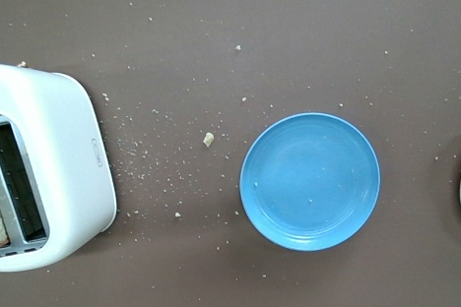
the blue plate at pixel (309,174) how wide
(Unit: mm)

197

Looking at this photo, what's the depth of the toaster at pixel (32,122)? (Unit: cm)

38.9

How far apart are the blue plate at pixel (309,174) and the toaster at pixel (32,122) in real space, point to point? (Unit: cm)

35.7

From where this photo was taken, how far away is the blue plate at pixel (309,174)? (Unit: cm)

55.4

